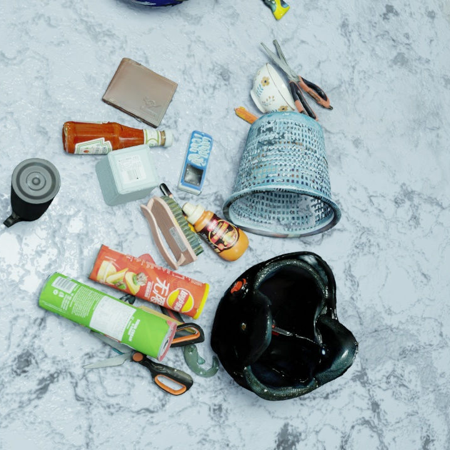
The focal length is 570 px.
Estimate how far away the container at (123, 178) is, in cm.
105.7
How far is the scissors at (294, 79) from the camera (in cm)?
123.6
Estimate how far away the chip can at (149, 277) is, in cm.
105.2
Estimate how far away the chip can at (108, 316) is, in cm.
99.0
